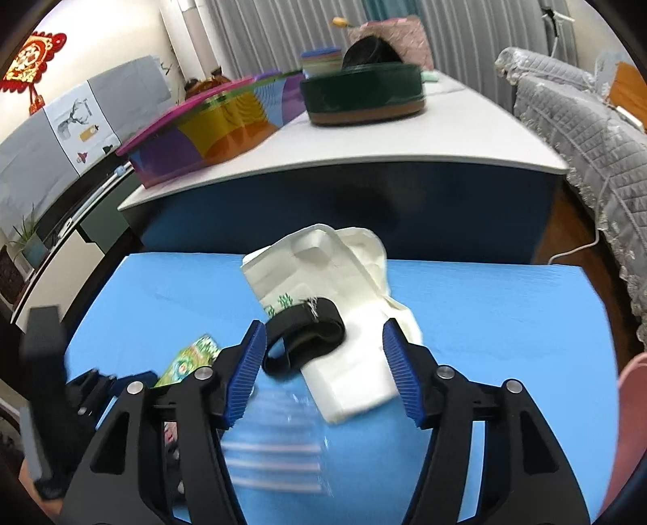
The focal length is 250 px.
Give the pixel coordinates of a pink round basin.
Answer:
[631, 424]

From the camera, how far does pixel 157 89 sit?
102.3 centimetres

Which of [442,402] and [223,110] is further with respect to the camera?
[223,110]

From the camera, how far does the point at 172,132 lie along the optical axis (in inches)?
8.63

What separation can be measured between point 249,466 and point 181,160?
0.323 m

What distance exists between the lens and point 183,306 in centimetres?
25.0

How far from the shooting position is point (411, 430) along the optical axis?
0.123 m

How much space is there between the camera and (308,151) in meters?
0.194

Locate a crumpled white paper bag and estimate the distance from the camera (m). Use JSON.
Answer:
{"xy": [344, 291], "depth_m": 0.181}

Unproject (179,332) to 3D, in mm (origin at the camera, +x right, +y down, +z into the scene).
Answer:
(-152, 72, 224)

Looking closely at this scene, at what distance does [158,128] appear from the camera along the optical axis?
20.4 centimetres

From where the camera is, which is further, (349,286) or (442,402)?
(349,286)

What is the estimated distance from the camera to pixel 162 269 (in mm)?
315

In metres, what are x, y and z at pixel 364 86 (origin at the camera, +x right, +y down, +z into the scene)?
(0.038, -0.169, 0.188)

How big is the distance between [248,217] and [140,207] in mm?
211

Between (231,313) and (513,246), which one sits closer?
(513,246)

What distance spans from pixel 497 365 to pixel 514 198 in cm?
12.1

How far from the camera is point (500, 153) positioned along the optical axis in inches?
5.15

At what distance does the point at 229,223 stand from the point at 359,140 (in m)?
0.161
